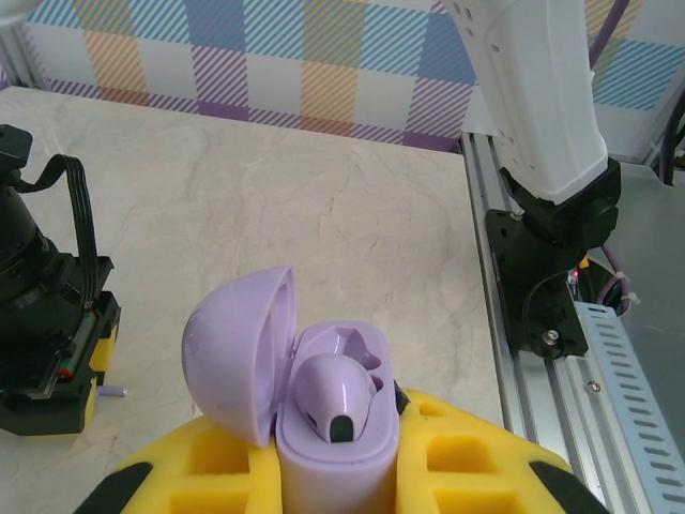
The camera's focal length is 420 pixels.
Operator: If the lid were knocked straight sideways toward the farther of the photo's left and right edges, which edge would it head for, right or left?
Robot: right
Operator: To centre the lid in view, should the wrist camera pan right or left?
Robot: left
